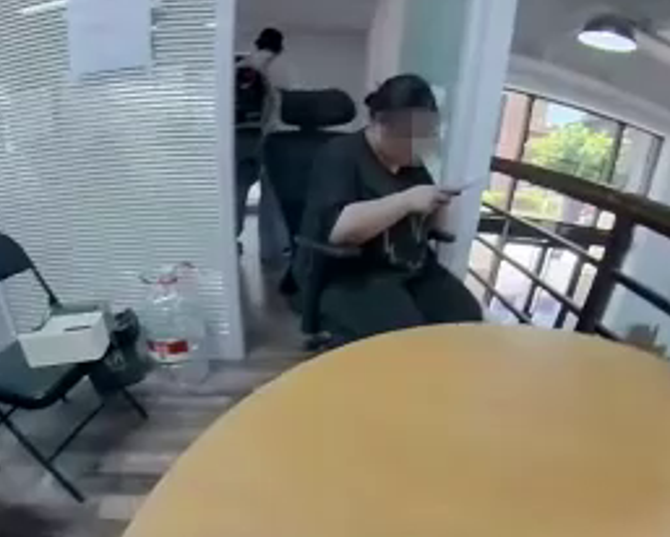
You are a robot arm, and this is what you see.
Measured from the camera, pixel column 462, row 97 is 54.6 inches away.
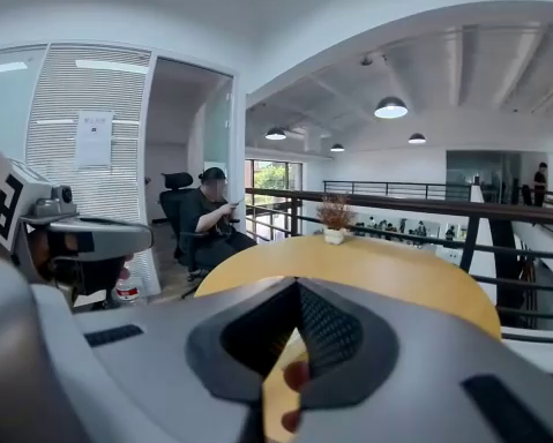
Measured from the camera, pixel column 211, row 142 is 73.5 inches away.
